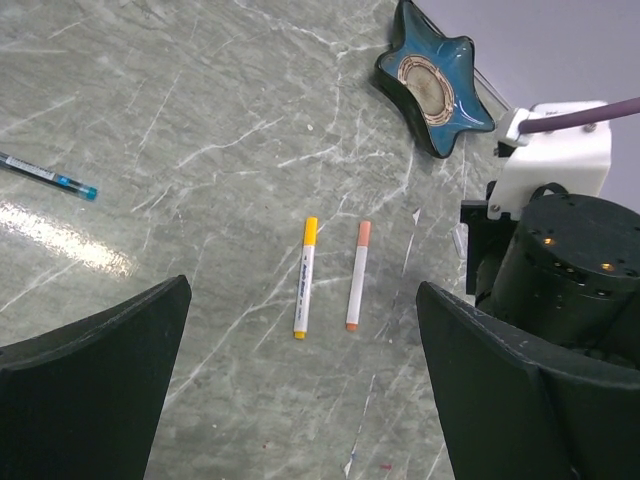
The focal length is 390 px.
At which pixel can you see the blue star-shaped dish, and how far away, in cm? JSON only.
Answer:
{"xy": [435, 88], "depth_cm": 55.4}

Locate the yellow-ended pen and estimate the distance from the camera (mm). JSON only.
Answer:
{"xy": [305, 279], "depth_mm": 395}

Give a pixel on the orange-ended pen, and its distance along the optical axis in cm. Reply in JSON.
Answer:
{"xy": [357, 279], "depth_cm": 42.6}

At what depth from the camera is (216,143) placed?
0.374 m

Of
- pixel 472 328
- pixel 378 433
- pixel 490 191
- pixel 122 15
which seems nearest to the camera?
pixel 472 328

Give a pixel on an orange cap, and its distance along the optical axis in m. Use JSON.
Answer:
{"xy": [364, 234], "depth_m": 0.441}

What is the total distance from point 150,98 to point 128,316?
0.304 m

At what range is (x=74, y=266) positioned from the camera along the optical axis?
0.296 meters

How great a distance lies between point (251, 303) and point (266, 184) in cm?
11.9

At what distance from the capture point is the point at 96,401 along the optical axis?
88mm

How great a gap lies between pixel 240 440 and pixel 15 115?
31.6cm

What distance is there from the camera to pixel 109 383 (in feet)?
0.307

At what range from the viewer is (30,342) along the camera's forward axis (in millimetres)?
85

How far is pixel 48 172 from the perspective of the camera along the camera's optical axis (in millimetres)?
292

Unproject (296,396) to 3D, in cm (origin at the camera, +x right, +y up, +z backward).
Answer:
(-2.1, -14.6, -37.2)

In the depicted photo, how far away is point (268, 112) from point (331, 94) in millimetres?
93

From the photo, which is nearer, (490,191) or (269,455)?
(490,191)

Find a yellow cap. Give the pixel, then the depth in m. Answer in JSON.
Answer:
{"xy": [312, 230], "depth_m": 0.408}

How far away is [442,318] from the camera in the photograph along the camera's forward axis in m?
0.119

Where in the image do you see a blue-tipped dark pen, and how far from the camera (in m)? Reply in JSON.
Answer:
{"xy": [48, 175], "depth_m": 0.291}

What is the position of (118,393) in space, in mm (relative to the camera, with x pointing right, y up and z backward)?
(-50, -38, -97)

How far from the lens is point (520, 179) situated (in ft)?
0.765

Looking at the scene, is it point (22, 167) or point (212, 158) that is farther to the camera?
point (212, 158)
